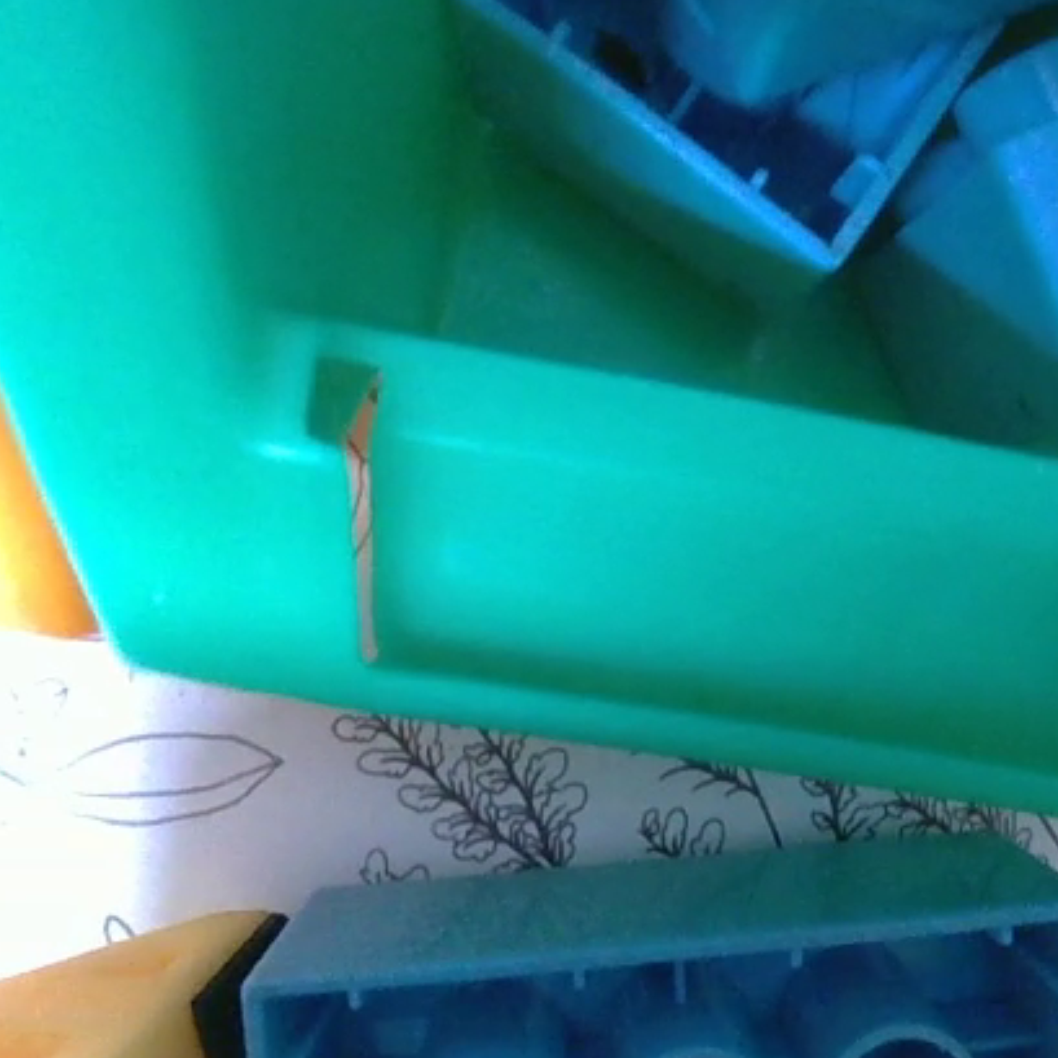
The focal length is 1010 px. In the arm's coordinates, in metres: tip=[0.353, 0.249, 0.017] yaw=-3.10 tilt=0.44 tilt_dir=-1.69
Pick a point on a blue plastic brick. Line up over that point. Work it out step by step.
Blue plastic brick: at (673, 942)
Going straight down, the gripper lands at: (667, 953)
Gap right in the picture ≈ -0.002 m
Gap up in the picture ≈ 0.008 m
Picture right, in the arm's axes = (cos(yaw), sin(yaw)) = (cos(-3.10), sin(-3.10)) = (-0.999, -0.042)
Picture up, in the arm's axes = (-sin(yaw), cos(yaw)) = (0.042, -0.999)
Move = gap right * picture right + gap up * picture up = -0.002 * (-0.999, -0.042) + 0.008 * (0.042, -0.999) = (0.002, -0.008) m
Goal = tip + move = (0.353, 0.249) + (0.002, -0.008) = (0.355, 0.241) m
Length of the move = sqrt(0.002^2 + (-0.008)^2) = 0.008 m
Lined up before moving (within 0.02 m)? 0.008 < 0.02, so yes
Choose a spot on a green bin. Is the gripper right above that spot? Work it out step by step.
Green bin: at (906, 598)
Going straight down, the gripper lands at: (667, 953)
Gap right in the picture ≈ 0.010 m
Gap up in the picture ≈ 0.034 m
Picture right, in the arm's axes = (cos(yaw), sin(yaw)) = (cos(-3.10), sin(-3.10)) = (-0.999, -0.042)
Picture up, in the arm's axes = (-sin(yaw), cos(yaw)) = (0.042, -0.999)
Move = gap right * picture right + gap up * picture up = 0.010 * (-0.999, -0.042) + 0.034 * (0.042, -0.999) = (-0.009, -0.034) m
Goal = tip + move = (0.353, 0.249) + (-0.009, -0.034) = (0.344, 0.215) m
Length of the move = sqrt((-0.009)^2 + (-0.034)^2) = 0.035 m
Lined up (within 0.02 m)? 0.035 >= 0.02, so no
